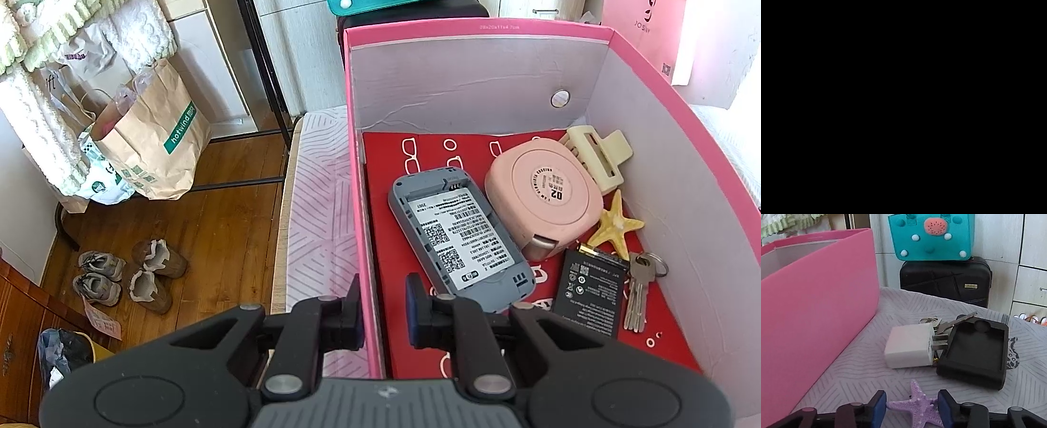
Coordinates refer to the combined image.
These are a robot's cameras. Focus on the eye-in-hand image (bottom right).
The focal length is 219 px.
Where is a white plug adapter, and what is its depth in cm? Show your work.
Position in the image: (908, 345)
Endpoints: (885, 348), (931, 344)
Size in pixels = √((931 − 885)² + (348 − 344)²) = 46 px
Real size ≈ 4.4 cm
Distance from the camera = focal length × real size / size in pixels = 219 × 4.4 / 46 = 20.9 cm
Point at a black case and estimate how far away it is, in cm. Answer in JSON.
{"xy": [975, 355], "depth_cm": 20.4}
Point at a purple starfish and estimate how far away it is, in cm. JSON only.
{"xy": [920, 412], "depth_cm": 16.1}
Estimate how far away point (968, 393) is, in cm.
18.4
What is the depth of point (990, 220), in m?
0.79
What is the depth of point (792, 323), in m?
0.15
